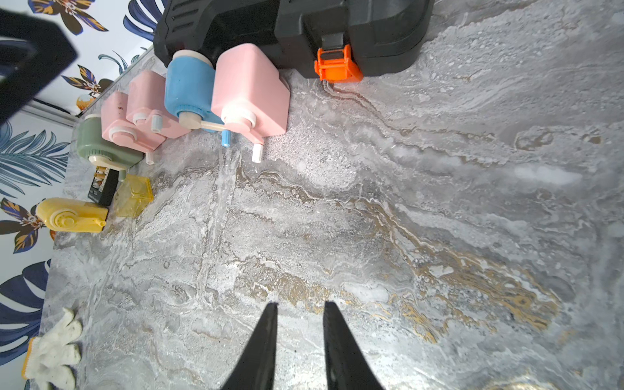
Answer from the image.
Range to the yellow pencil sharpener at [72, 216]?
15.2 inches
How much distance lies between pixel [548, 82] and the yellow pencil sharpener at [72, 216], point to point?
25.3 inches
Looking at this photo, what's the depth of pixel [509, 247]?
6.2 inches
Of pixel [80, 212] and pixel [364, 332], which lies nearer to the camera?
pixel [364, 332]
